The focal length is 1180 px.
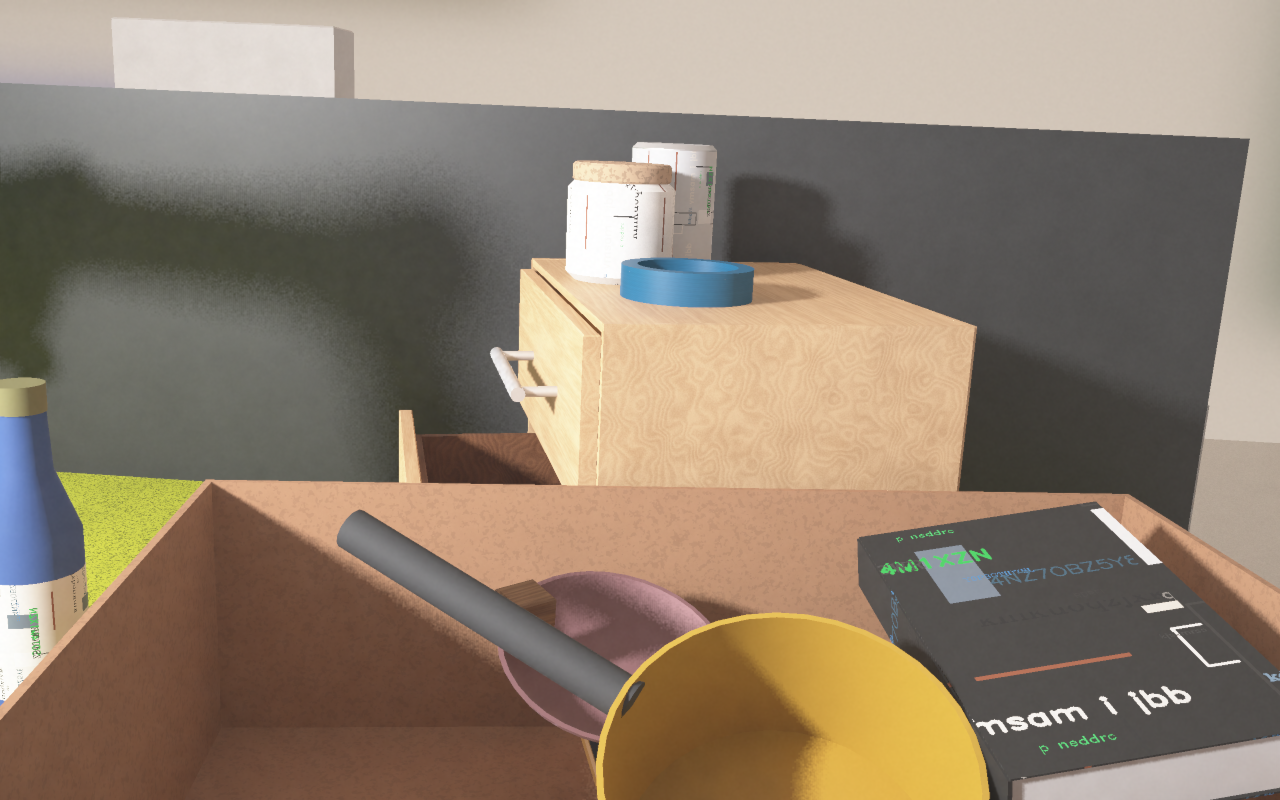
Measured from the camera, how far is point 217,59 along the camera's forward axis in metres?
2.78

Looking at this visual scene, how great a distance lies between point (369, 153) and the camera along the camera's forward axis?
3.870ft

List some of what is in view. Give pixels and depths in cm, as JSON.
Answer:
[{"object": "bottle", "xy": [34, 538], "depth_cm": 69.4}]

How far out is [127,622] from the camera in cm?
57.7

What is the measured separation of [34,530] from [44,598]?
0.04 m

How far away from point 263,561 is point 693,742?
0.989ft

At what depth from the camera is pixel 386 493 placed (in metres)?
0.74

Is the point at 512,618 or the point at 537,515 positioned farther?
the point at 537,515

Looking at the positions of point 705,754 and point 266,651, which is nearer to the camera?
point 705,754

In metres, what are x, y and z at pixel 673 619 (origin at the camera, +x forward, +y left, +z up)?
(0.711, -0.020, -0.133)

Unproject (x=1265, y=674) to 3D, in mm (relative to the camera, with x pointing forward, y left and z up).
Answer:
(536, -285, -125)

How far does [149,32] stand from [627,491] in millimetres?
2510

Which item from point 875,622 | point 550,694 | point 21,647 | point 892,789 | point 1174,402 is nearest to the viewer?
point 892,789

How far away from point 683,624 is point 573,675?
0.538ft

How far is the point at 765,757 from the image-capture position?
0.62 meters

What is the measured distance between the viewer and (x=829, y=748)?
0.62 meters

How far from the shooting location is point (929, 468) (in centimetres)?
82.3

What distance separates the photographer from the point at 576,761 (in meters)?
0.74
